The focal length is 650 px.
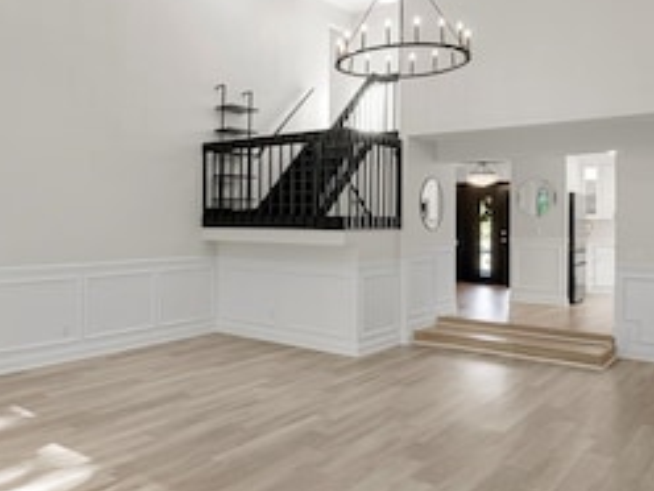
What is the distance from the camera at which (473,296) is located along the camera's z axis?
1086 centimetres

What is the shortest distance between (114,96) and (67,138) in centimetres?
79

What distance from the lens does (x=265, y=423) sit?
464cm

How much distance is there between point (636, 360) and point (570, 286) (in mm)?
3140

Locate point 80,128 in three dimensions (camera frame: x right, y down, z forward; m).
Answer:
(-2.54, -1.20, 6.31)

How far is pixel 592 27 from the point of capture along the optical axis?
21.7 ft

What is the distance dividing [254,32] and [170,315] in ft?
12.9

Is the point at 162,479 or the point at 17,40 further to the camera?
the point at 17,40

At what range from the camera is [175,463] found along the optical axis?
3818mm

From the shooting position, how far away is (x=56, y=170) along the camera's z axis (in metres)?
6.09

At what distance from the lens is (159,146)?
7.21 metres

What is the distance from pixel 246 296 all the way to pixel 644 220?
4.32 metres

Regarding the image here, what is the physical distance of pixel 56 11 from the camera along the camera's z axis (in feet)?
19.9

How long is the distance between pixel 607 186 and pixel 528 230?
2.05 metres

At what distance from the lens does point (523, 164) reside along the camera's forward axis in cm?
1075

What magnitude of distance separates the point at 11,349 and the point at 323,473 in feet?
11.4

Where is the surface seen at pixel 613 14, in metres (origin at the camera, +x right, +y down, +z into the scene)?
(2.58, -2.17, 6.52)

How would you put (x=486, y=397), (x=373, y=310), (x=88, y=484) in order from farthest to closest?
(x=373, y=310)
(x=486, y=397)
(x=88, y=484)

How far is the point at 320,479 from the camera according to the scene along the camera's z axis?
372cm

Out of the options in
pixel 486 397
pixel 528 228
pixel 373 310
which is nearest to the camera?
pixel 486 397

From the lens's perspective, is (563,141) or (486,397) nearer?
(486,397)

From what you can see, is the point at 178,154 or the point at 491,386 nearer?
the point at 491,386

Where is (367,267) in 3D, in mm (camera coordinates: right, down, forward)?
(363, 229, 7177)
